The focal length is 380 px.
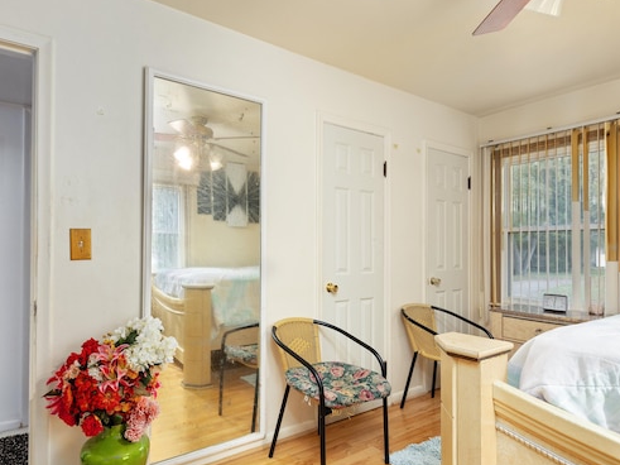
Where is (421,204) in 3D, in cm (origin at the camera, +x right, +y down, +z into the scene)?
(93, -24, 339)

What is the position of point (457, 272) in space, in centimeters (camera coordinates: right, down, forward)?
(134, 37, 368)

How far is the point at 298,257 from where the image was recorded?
102 inches

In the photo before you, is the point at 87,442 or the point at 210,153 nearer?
the point at 87,442

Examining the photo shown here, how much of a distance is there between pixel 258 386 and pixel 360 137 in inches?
76.0

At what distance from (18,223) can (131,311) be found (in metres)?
1.46

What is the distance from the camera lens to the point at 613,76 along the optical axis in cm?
314

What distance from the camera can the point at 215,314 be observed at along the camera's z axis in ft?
7.27

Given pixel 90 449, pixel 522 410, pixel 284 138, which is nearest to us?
pixel 522 410

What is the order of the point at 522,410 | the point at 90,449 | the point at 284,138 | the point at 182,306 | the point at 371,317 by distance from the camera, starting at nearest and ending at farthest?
1. the point at 522,410
2. the point at 90,449
3. the point at 182,306
4. the point at 284,138
5. the point at 371,317

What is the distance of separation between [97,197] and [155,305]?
628 mm

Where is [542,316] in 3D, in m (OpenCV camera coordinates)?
(1.79, 0.66, 3.16)

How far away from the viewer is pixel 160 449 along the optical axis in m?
1.95

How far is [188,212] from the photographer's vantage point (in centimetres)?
212

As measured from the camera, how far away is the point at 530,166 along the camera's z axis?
3565 millimetres

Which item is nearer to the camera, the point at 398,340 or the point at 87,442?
the point at 87,442

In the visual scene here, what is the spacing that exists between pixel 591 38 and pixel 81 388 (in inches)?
133

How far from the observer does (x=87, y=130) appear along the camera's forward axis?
5.94 ft

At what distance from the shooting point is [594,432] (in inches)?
34.5

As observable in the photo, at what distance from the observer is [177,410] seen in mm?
2032

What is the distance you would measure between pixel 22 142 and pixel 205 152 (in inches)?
63.3

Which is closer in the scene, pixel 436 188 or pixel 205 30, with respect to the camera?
pixel 205 30

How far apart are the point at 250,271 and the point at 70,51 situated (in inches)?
58.2
